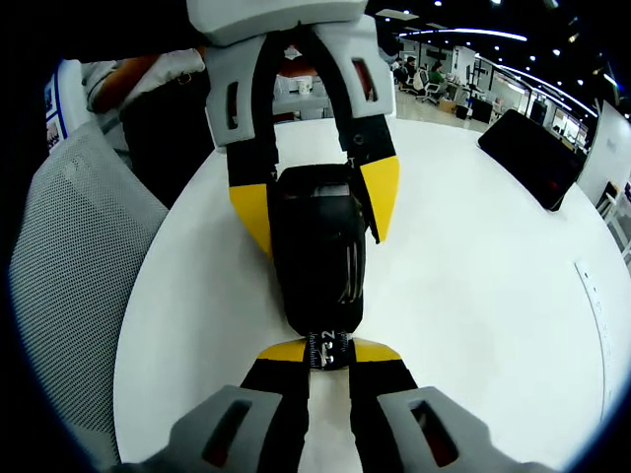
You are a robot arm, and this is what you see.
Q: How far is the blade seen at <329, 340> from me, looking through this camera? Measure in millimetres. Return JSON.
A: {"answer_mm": 110}
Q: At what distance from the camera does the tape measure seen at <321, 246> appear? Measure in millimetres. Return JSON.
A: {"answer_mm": 87}
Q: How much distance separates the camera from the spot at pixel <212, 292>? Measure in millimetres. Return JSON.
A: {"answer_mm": 154}
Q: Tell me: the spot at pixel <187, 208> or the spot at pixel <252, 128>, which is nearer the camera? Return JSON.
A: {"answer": "spot at pixel <252, 128>"}
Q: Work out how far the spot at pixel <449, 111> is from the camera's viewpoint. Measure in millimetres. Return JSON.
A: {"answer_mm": 3165}
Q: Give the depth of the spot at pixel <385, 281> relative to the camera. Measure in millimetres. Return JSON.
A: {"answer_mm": 153}
